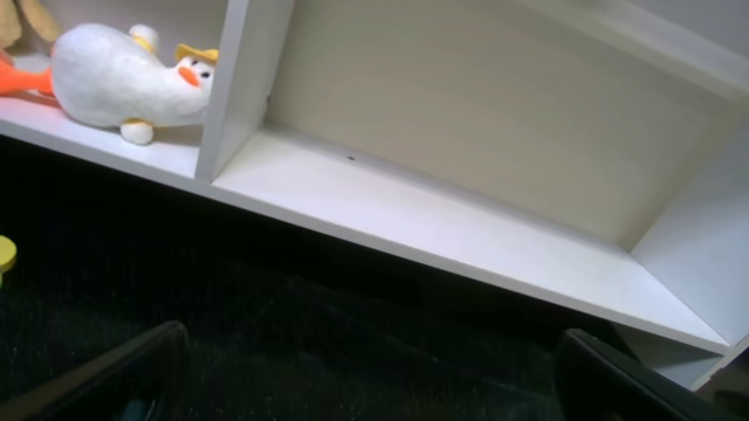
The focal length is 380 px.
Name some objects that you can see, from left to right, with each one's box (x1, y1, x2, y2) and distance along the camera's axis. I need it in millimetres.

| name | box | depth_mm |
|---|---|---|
| white shelf unit | [0, 0, 749, 388] | 494 |
| white plush duck | [15, 23, 219, 145] | 289 |

